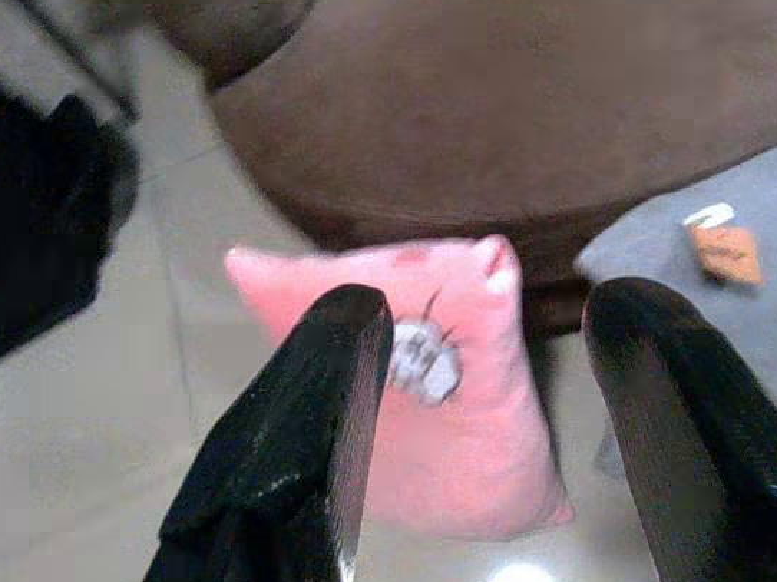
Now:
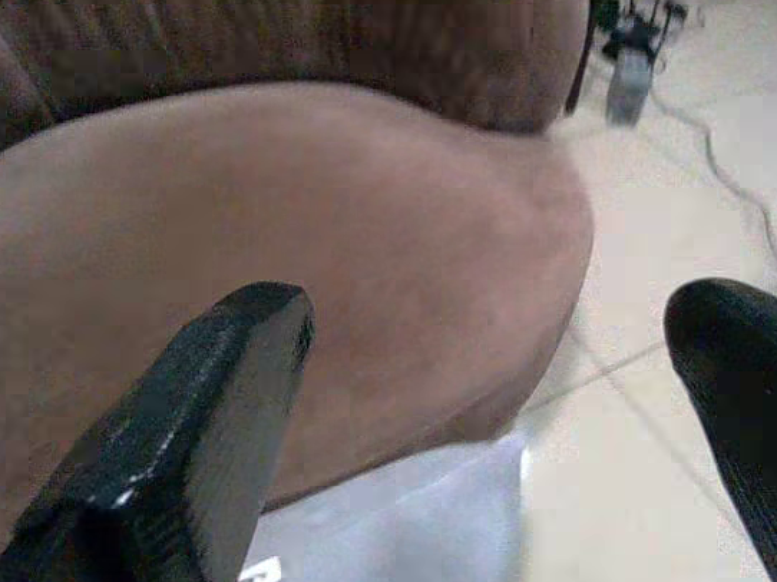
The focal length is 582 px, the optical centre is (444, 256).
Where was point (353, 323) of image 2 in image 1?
[744, 14]
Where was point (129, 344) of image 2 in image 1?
[544, 52]
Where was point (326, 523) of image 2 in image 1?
[754, 178]
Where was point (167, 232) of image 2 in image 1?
out of view
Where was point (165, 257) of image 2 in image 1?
out of view
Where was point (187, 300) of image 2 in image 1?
[582, 12]
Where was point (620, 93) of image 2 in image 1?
out of view
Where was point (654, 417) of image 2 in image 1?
out of view
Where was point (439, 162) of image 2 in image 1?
out of view
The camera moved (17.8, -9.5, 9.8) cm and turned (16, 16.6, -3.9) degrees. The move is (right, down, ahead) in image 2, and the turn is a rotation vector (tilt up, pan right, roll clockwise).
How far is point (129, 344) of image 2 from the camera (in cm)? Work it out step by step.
In image 1: (544, 52)
Lens distortion: small
Corrected for the turn = (544, 52) rotated by (-16, -16.6, 3.9) degrees = (380, 225)
Disparity in x = 380 - 129 = 251 px
Pixels from centre = 380 - 444 = -64 px
Depth = (focal length * move right - pixels from centre * move ahead) / disparity = (582 * 17.8 - (-64) * 9.8) / 251 = (10359.6 - (-627.2)) / 251 = 10986.8 / 251 = 43.8 cm
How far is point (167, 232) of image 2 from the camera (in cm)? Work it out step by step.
In image 1: out of view, so can't triangulate
Depth: about 50.5 cm
